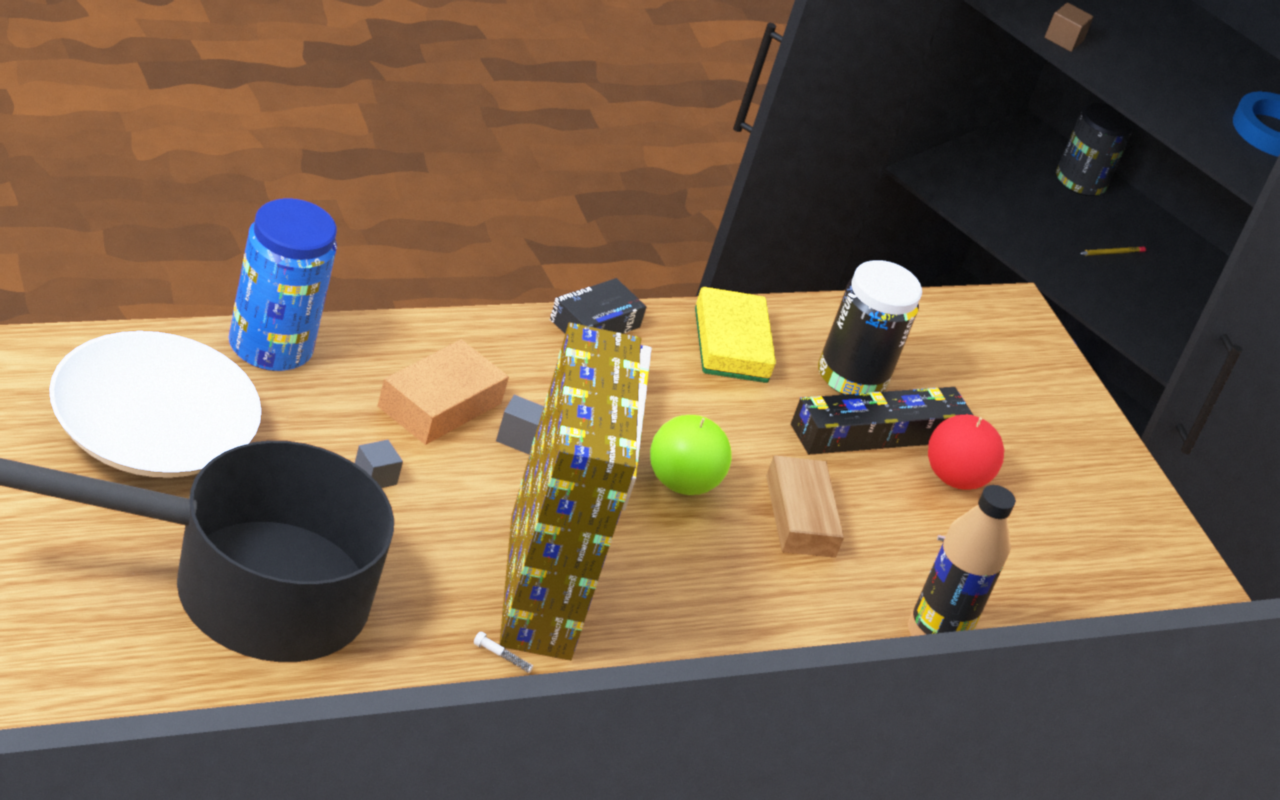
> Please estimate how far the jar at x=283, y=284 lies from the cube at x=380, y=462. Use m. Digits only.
0.19
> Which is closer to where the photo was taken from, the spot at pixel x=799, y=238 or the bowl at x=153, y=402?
bowl at x=153, y=402
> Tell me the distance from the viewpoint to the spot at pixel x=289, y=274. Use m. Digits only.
2.43
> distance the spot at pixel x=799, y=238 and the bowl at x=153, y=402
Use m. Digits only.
1.29
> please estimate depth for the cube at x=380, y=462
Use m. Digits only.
2.40
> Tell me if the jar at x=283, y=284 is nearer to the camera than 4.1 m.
yes
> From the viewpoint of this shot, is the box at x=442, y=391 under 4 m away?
yes
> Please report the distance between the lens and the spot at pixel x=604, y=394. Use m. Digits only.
2.23
